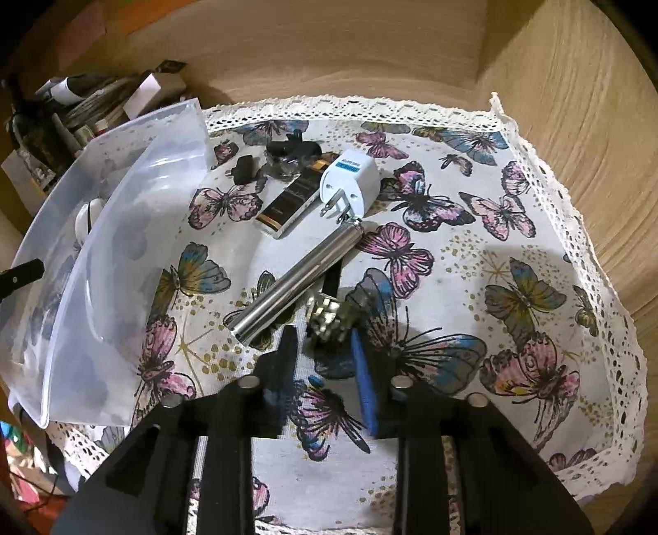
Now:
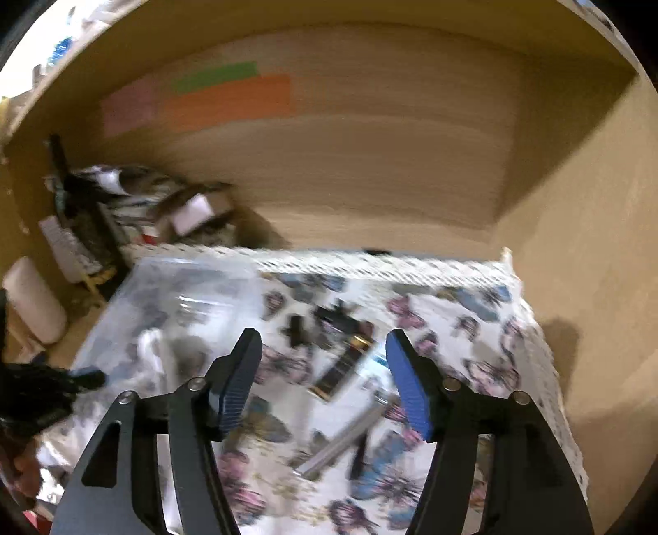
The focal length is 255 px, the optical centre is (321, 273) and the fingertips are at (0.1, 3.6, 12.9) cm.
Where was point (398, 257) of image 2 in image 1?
[368, 98]
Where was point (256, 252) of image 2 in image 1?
[208, 110]
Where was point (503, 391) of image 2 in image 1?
[517, 235]
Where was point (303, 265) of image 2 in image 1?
[259, 116]
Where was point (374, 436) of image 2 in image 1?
[345, 273]
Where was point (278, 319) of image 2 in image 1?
[227, 164]
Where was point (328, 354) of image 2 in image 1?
[283, 183]
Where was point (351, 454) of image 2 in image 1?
[312, 299]
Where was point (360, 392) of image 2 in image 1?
[323, 217]
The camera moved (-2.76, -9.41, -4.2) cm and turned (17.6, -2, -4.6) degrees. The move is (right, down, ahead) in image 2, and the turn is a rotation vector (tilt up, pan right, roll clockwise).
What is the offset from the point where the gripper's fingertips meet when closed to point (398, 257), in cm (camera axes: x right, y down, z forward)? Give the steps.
Match in image 1: (368, 98)
Lens distortion: too large to triangulate
Estimated depth ≈ 32.6 cm
Right of the camera ≈ 10.2 cm
Down from the camera ≈ -2.1 cm
Offset = (right, down, depth) - fingertips = (10.2, -2.1, 32.6) - (0.1, 3.6, 12.9) = (10.1, -5.7, 19.7) cm
Would closing now pinch that exact spot? no
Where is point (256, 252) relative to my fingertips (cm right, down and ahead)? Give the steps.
Match in image 1: (208, 110)
Lens distortion: too large to triangulate
Estimated depth ≈ 33.1 cm
Right of the camera ≈ -8.7 cm
Down from the camera ≈ -2.8 cm
Offset = (right, down, depth) - fingertips = (-8.7, -2.8, 33.1) - (0.1, 3.6, 12.9) = (-8.8, -6.4, 20.2) cm
Would closing now pinch that exact spot? no
